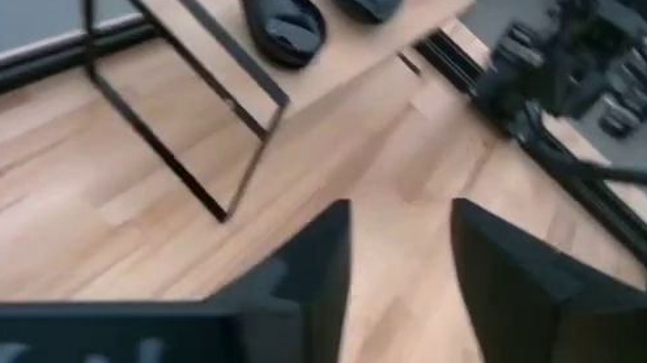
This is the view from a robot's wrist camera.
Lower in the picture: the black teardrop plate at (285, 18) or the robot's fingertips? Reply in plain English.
The robot's fingertips are lower in the picture.
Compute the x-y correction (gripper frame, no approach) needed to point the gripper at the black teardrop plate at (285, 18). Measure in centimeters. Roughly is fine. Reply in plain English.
The alignment correction needed for the black teardrop plate at (285, 18) in the tool frame is 7 cm to the left and 4 cm up.
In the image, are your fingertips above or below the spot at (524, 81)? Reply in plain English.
The fingertips appear below the spot at (524, 81) in the image.
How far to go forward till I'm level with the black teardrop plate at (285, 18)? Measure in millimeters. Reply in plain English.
To be level with the black teardrop plate at (285, 18), the gripper must still advance 230 mm.
